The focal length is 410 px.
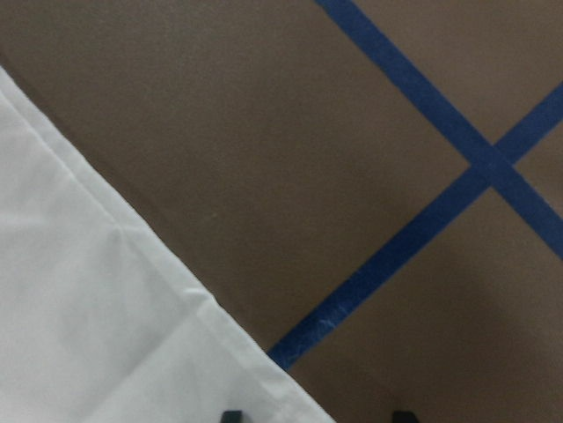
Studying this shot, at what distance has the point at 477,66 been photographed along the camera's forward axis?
149mm

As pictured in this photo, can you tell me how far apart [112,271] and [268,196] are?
0.066 meters

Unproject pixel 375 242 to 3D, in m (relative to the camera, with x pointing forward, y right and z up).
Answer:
(0.150, 0.034, -0.012)

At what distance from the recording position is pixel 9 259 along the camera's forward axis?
0.517 feet

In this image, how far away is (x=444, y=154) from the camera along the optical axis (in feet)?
0.489

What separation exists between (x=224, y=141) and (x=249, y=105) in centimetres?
1.7

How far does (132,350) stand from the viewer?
6.01 inches

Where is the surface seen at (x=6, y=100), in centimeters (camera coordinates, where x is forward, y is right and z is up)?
(16.0, -10.9, 4.3)

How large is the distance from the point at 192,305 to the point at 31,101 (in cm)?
10.2

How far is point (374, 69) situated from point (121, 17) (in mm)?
100

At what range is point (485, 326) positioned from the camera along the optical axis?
14.6 centimetres

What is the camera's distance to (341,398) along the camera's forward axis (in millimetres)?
149

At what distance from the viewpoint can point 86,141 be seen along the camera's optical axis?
159 mm

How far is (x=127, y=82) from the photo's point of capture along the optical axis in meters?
0.158

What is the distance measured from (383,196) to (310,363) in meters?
0.067

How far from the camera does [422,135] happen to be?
15.0cm

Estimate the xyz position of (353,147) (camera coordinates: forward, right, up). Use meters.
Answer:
(0.152, 0.026, 0.023)

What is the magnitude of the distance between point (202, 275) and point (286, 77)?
8.1cm
